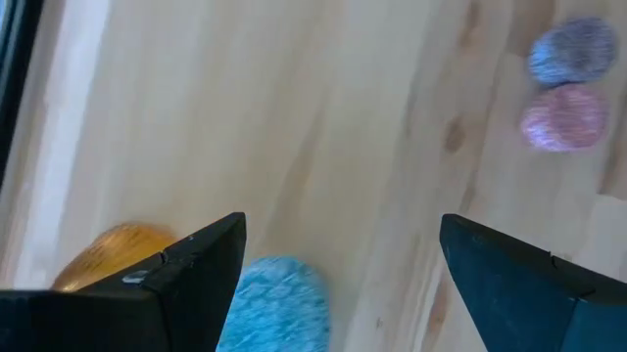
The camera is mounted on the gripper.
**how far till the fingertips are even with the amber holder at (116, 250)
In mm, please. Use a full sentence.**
The remaining forward travel before the fingers are even with the amber holder at (116, 250) is 58 mm.

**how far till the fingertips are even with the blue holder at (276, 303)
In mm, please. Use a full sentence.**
The remaining forward travel before the fingers are even with the blue holder at (276, 303) is 28 mm.

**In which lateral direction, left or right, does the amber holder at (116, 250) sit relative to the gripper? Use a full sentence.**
The amber holder at (116, 250) is positioned to the gripper's left.

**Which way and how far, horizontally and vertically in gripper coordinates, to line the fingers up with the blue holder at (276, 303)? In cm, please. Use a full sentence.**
The in-plane displacement from the gripper axis to the blue holder at (276, 303) amounts to 2.9 cm left and 5.5 cm down.

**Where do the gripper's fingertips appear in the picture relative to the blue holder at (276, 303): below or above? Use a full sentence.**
The gripper's fingertips appear above the blue holder at (276, 303) in the picture.

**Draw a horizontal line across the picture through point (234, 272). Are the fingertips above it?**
Yes.

